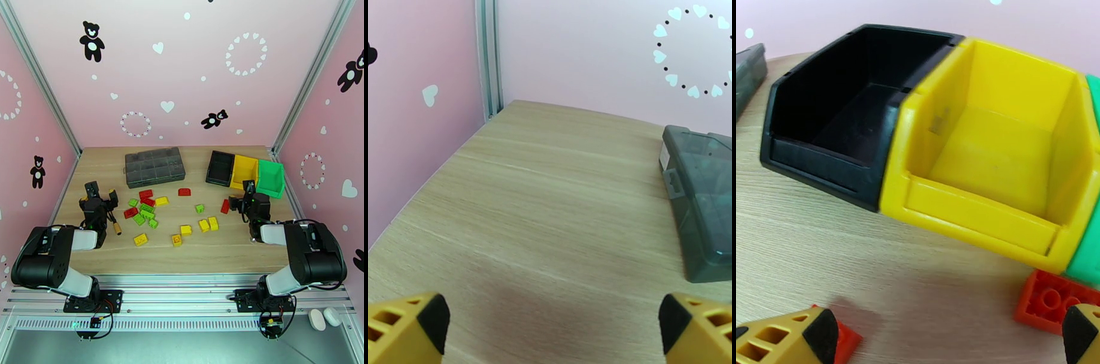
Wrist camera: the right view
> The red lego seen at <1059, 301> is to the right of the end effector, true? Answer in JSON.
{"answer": true}
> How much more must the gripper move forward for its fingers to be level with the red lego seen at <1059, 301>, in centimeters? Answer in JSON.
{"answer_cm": 3.8}
